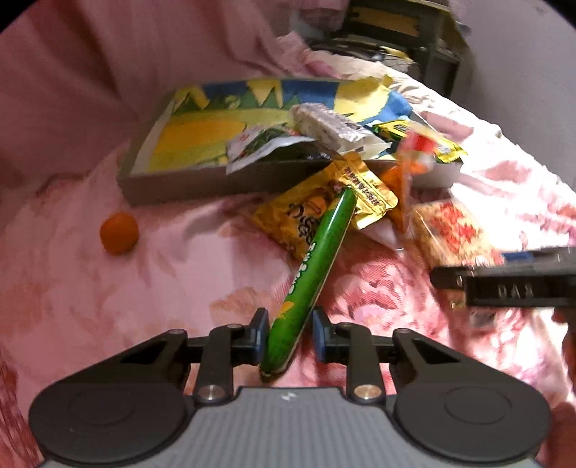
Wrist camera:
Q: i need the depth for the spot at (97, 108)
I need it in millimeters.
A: roughly 301 mm
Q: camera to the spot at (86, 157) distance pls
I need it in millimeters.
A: roughly 278 mm
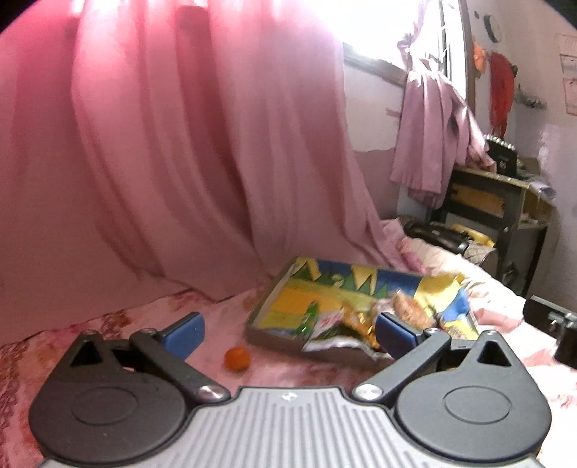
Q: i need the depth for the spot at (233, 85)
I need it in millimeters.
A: roughly 422 mm
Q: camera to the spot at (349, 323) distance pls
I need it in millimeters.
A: roughly 331 mm
